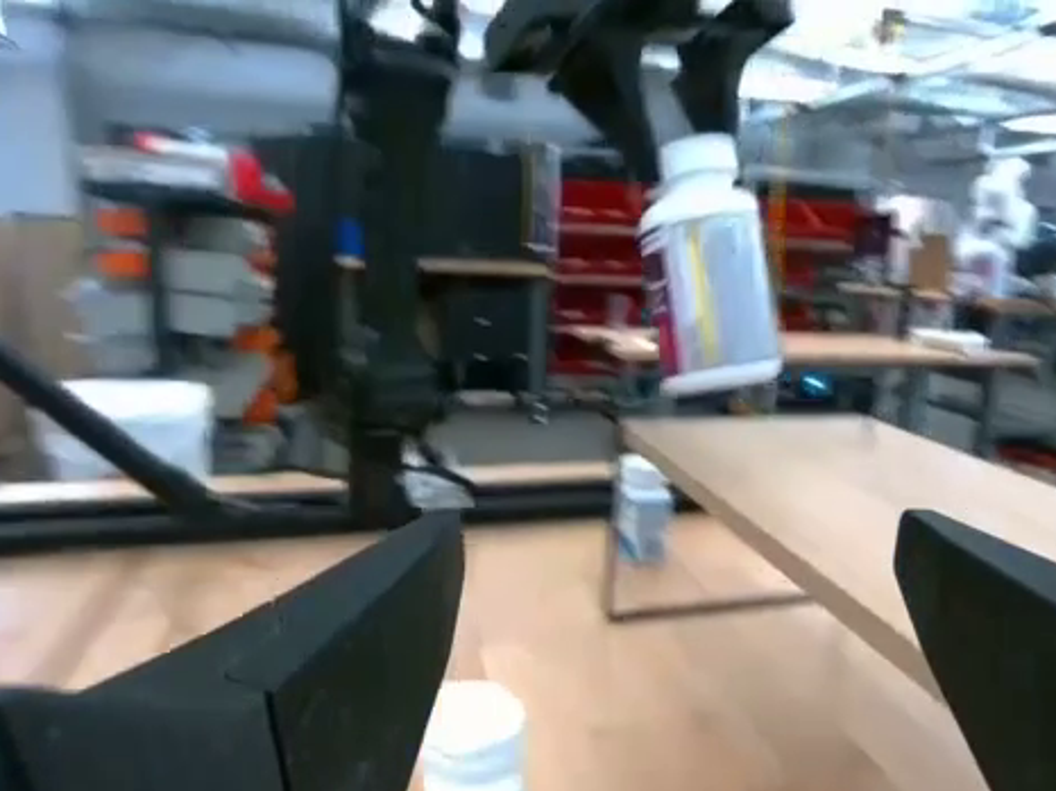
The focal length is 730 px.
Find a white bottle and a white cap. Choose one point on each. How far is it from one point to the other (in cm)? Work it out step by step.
White bottle: pixel (703, 250), depth ≈ 37.5 cm
White cap: pixel (699, 155), depth ≈ 38.0 cm
Difference across the image ≈ 5.1 cm
Depth difference = 38.0 − 37.5 = 0.5 cm
Straight-line distance = √(difference across the image² + depth difference²) = √(5.1² + 0.5²) = 5.1 cm
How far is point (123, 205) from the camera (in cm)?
218.5
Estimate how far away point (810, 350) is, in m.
2.610
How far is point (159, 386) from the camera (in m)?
2.127
